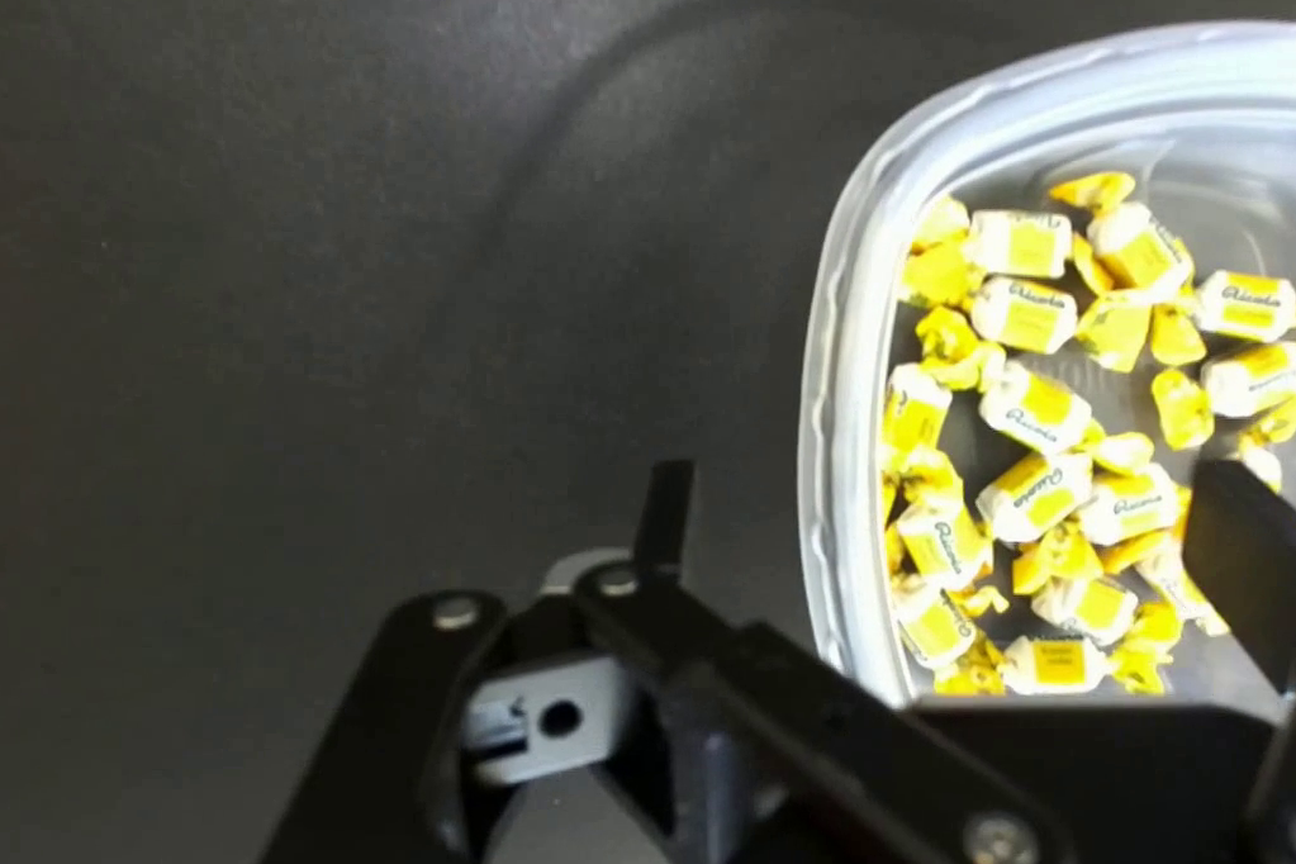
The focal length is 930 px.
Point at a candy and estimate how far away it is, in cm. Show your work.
Location: (1026, 317)
Opposite edges: (971, 300), (1075, 328)
Size in the image = √((1075 − 971)² + (328 − 300)²) = 108 px
Actual size ≈ 2.5 cm
Distance = focal length × actual size ÷ size in the image = 930 × 2.5 ÷ 108 = 21.5 cm
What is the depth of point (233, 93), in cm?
19.2
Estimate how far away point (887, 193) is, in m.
0.181
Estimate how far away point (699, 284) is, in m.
0.217
